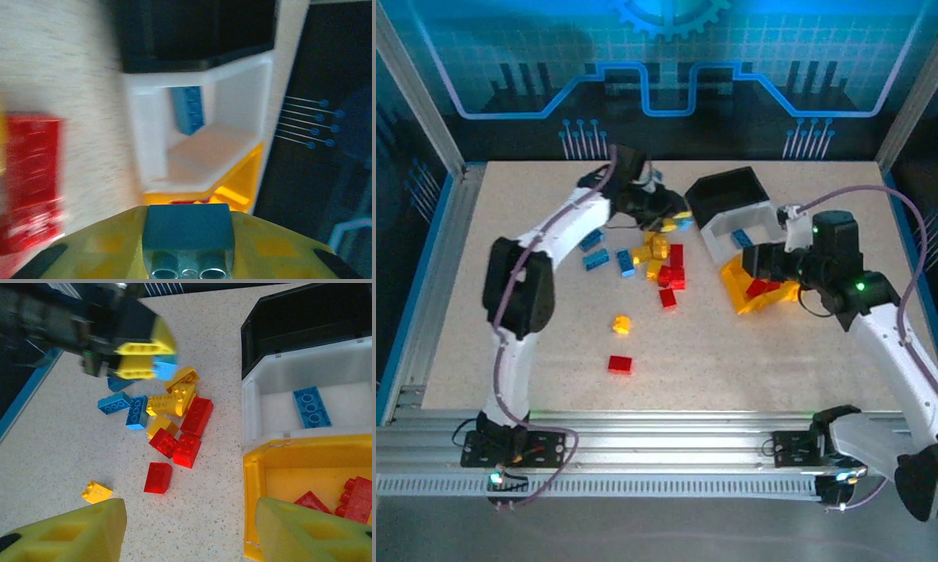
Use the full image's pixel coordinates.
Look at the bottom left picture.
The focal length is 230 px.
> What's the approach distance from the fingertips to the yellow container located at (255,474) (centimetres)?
Around 15.2 centimetres.
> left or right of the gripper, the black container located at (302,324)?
Right.
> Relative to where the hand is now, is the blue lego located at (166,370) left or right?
Left.
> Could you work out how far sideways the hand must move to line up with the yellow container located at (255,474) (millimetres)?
Right: 81 millimetres.
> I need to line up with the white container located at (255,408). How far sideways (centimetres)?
Right: 9.3 centimetres.
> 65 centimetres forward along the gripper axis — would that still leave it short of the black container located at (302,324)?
No.
